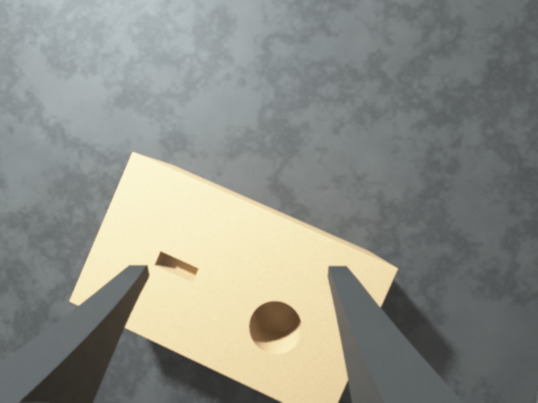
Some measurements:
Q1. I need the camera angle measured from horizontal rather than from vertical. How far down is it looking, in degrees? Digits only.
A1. 87

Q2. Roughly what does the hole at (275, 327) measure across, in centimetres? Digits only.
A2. 4

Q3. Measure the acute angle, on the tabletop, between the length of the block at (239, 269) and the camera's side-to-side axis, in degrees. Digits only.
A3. 24

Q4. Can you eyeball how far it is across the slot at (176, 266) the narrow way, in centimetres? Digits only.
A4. 1

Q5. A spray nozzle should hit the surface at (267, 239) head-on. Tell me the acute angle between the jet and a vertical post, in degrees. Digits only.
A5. 0

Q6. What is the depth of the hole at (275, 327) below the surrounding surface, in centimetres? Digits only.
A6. 4

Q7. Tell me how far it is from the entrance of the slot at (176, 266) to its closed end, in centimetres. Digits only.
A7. 1

